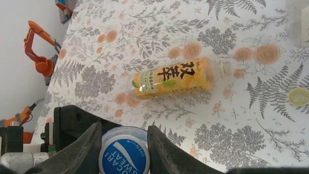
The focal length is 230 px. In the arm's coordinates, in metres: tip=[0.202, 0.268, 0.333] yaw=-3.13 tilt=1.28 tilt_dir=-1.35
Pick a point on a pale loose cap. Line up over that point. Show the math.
Pale loose cap: at (298, 97)
Spot straight below the gripper: (233, 163)
Offset right in the image ≈ 0.115 m
Offset up in the image ≈ 0.098 m
Image right, in the arm's axes = (cos(yaw), sin(yaw)) = (cos(-3.13), sin(-3.13)) = (-1.000, -0.012)
Image up, in the arm's axes = (-sin(yaw), cos(yaw)) = (0.012, -1.000)
Move = offset right · image right + offset up · image up = 0.115 · (-1.000, -0.012) + 0.098 · (0.012, -1.000) = (-0.114, -0.099) m
Goal = tip + move = (0.202, 0.268) + (-0.114, -0.099) = (0.088, 0.169) m
Distance to move = √((-0.114)² + (-0.099)²) = 0.151 m
Lined up already (within 0.02 m)? 0.151 ≥ 0.02, so no
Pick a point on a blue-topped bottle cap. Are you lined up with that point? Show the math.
Blue-topped bottle cap: at (124, 163)
Spot straight below the gripper: (233, 163)
Offset right in the image ≈ 0.012 m, ignoring height (the point only appears left of the landing spot because of the viewpoint)
Offset up in the image ≈ -0.023 m
Image right, in the arm's axes = (cos(yaw), sin(yaw)) = (cos(-3.13), sin(-3.13)) = (-1.000, -0.012)
Image up, in the arm's axes = (-sin(yaw), cos(yaw)) = (0.012, -1.000)
Move = offset right · image right + offset up · image up = 0.012 · (-1.000, -0.012) + (-0.023) · (0.012, -1.000) = (-0.012, 0.023) m
Goal = tip + move = (0.202, 0.268) + (-0.012, 0.023) = (0.190, 0.291) m
Distance to move = √((-0.012)² + 0.023²) = 0.026 m
Lined up (within 0.02 m)? 0.026 ≥ 0.02, so no
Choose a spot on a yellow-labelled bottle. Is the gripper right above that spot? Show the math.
Yellow-labelled bottle: at (173, 78)
Spot straight below the gripper: (233, 163)
Offset right in the image ≈ -0.075 m
Offset up in the image ≈ 0.159 m
Image right, in the arm's axes = (cos(yaw), sin(yaw)) = (cos(-3.13), sin(-3.13)) = (-1.000, -0.012)
Image up, in the arm's axes = (-sin(yaw), cos(yaw)) = (0.012, -1.000)
Move = offset right · image right + offset up · image up = -0.075 · (-1.000, -0.012) + 0.159 · (0.012, -1.000) = (0.077, -0.158) m
Goal = tip + move = (0.202, 0.268) + (0.077, -0.158) = (0.279, 0.110) m
Distance to move = √(0.077² + (-0.158)²) = 0.176 m
Lined up (within 0.02 m)? 0.176 ≥ 0.02, so no
